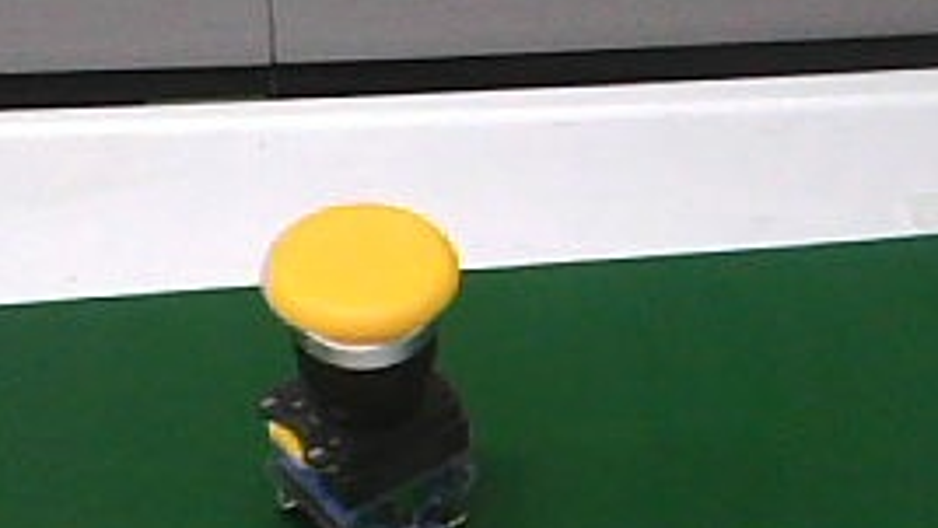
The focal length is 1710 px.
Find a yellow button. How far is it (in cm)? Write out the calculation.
Position in the image: (355, 274)
Edge pixels: (264, 274), (456, 274)
Span in the image = 456 - 264 = 192 px
Physical span: about 3.6 cm
Depth = focal length * physical span / span in the image = 1710 * 3.6 / 192 = 32.1 cm
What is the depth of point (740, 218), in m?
0.569
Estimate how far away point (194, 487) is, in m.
0.385
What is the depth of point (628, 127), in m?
0.604
